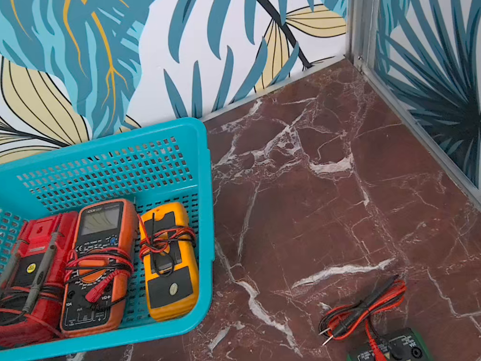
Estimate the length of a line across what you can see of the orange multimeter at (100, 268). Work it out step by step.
True size ≈ 8.5 cm
Opposite edges: (68, 264), (132, 272)
Apparent size = √((132 - 68)² + (272 - 264)²) = 64 px
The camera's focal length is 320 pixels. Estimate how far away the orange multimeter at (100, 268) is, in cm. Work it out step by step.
Depth = focal length × true size / apparent size = 320 × 8.5 / 64 = 42.5 cm
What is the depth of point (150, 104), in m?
0.563
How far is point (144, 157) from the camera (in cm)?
46.9
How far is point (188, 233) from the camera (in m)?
0.427
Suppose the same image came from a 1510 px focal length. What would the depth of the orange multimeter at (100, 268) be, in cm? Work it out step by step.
Depth = focal length × true size / apparent size = 1510 × 8.5 / 64 = 200.5 cm
